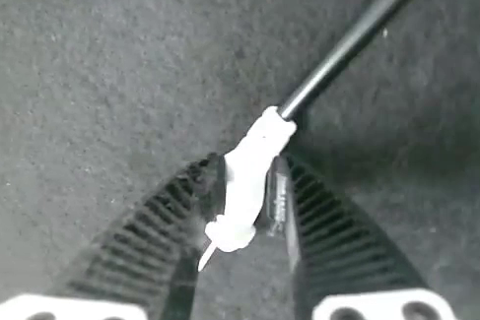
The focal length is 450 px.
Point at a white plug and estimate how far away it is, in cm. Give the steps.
Position in the image: (232, 231)
Opposite edges: (219, 248), (274, 106)
Size in pixels = sqrt((274 - 219)**2 + (248 - 106)**2) = 152 px
Physical size ~ 4.5 cm
Depth = focal length * physical size / size in pixels = 450 * 4.5 / 152 = 13.3 cm
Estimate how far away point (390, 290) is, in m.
0.08
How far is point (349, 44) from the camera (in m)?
0.11
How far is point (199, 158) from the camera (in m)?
0.14
